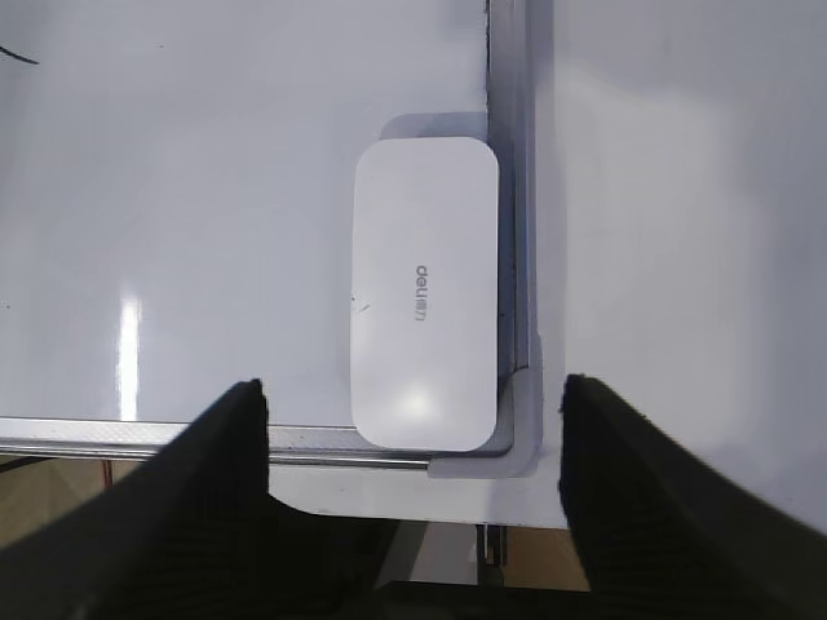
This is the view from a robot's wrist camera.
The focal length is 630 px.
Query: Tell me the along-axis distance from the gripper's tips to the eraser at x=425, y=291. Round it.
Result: I'd say 14 cm.
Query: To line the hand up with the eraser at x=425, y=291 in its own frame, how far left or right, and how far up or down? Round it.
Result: Go 1 cm right and 4 cm down.
